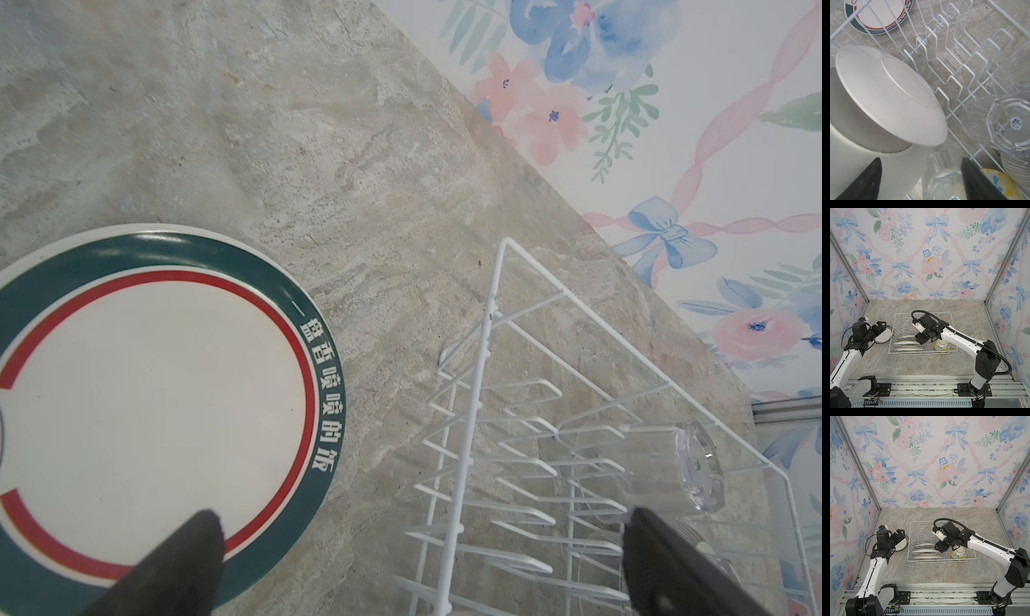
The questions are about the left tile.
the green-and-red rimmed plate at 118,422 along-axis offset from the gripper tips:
9.6 cm.
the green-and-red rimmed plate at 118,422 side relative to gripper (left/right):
Left.
